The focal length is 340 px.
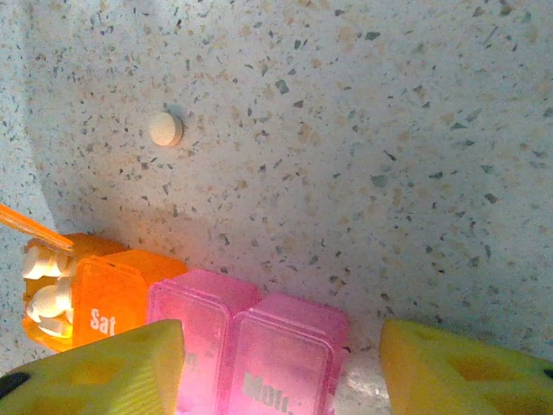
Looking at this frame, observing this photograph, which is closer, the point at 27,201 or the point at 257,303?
the point at 257,303

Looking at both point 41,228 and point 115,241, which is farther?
point 115,241

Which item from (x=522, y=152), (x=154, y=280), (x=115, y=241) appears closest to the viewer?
(x=522, y=152)

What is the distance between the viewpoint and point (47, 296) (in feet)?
0.374

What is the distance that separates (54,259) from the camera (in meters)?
0.115

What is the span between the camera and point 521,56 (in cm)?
7.9

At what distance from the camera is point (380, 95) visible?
0.091 m

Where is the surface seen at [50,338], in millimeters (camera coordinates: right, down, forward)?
(-80, 45, 118)

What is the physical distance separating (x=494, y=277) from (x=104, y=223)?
0.134 metres

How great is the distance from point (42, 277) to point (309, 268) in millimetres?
96

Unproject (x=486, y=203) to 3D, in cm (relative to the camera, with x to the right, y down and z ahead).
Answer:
(5.2, -0.2, 8.4)

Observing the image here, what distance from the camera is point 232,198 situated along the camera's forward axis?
0.366 ft

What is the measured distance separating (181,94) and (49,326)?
0.300ft

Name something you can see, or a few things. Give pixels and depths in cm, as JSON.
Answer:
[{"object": "containers", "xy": [251, 346], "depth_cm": 8.8}]

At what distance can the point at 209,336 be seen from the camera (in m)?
0.092

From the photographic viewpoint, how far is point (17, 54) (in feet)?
0.476

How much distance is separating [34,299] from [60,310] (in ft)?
0.035

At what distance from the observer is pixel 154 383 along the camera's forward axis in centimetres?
7.1
